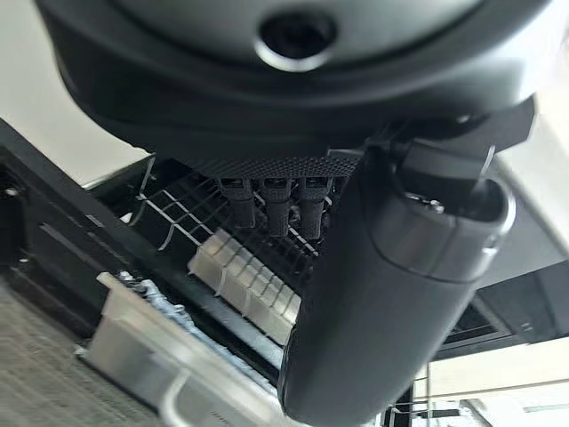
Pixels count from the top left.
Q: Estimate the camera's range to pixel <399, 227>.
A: Estimated at 6 cm.
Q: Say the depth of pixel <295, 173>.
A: Approximately 9 cm.
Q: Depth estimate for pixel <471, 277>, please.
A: I'd estimate 7 cm.
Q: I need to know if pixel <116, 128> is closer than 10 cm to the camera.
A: yes
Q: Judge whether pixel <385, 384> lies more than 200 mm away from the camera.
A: no
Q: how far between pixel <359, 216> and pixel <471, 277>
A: It comes to 3 cm.
